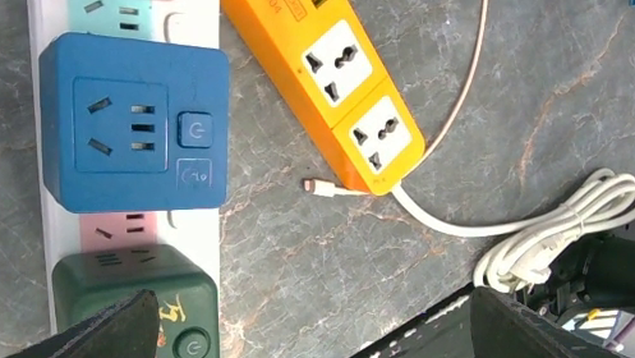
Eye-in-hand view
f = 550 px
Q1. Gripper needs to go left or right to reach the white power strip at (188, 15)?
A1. left

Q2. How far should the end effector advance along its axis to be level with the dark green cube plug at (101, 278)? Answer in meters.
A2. 0.037 m

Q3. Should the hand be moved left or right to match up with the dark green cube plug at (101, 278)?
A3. left

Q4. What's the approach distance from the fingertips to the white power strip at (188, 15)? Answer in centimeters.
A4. 15.2 cm

